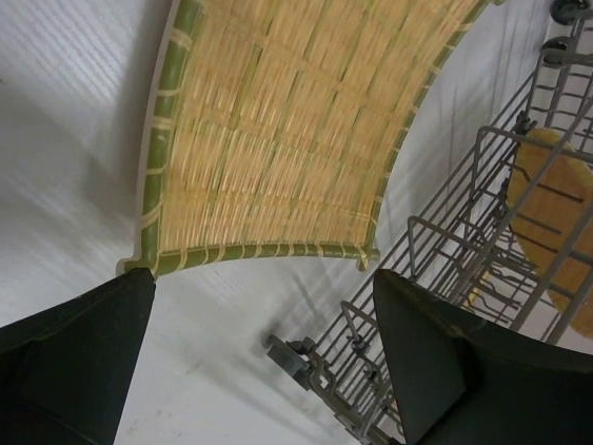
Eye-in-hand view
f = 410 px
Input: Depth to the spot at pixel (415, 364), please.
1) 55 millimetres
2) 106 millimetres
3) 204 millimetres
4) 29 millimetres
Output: 2)
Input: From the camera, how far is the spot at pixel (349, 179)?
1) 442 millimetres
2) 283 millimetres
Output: 2)
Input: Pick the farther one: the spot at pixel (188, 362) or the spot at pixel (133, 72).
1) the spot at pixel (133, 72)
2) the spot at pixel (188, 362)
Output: 2)
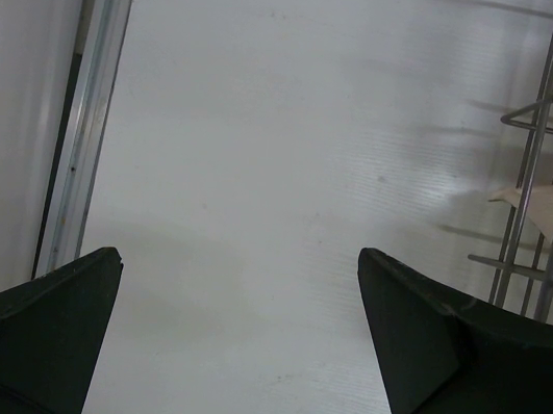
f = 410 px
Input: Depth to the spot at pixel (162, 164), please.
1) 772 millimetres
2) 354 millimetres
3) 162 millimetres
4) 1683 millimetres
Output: 2)
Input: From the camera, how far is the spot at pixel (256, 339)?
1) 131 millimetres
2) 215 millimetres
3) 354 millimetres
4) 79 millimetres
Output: 3)
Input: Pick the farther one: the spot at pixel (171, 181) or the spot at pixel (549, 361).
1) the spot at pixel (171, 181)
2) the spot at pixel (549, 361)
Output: 1)
